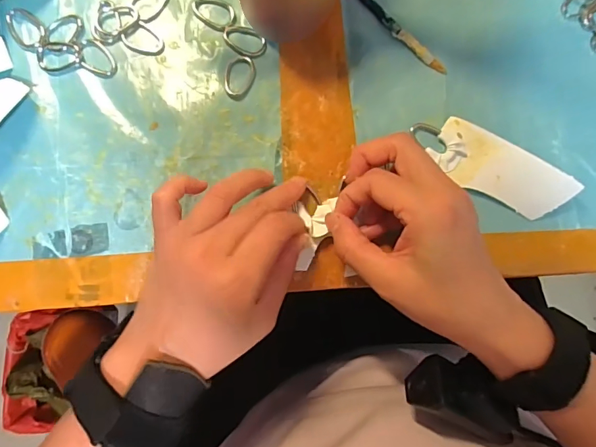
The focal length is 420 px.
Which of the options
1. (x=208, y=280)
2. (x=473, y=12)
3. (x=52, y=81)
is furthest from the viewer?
(x=473, y=12)

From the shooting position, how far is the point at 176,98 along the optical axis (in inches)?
10.63

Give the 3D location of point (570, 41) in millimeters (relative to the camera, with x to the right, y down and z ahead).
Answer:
(198, -134, 310)

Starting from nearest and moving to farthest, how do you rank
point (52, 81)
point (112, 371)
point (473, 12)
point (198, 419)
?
point (112, 371)
point (52, 81)
point (473, 12)
point (198, 419)

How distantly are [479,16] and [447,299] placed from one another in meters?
0.207

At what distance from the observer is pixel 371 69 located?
28.9cm

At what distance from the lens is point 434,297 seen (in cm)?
23.5

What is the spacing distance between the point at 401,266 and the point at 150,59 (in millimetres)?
209

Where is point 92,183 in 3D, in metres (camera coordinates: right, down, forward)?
(-0.137, -0.027, 0.269)

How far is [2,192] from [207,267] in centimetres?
16.0

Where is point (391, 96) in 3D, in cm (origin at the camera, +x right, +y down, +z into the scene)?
(6.5, -9.0, 29.4)

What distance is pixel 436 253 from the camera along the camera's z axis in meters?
0.225

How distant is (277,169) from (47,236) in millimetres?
157

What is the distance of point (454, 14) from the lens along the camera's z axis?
296mm

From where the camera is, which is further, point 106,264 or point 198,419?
point 198,419

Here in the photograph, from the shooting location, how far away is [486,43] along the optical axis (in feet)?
0.987

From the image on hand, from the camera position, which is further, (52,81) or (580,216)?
(580,216)

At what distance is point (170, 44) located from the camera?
27.1 centimetres

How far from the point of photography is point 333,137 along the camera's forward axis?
28.8 cm

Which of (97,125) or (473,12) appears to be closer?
(97,125)

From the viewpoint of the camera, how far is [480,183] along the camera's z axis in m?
0.297

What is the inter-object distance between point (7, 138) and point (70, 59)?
2.59 inches

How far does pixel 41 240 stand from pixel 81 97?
0.097 metres
